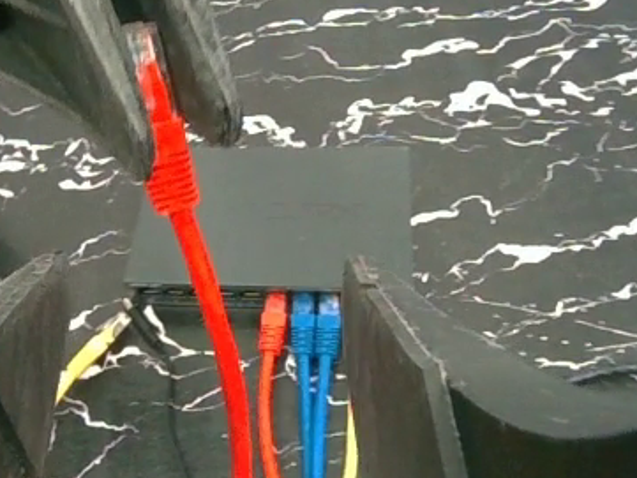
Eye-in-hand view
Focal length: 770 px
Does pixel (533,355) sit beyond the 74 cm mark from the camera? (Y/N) N
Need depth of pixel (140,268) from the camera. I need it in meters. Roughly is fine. 0.42 m
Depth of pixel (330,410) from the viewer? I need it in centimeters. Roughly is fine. 40 cm
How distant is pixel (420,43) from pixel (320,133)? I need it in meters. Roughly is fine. 0.11 m
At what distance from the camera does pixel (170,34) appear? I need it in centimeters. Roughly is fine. 16 cm
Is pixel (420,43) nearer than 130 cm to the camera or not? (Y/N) Y
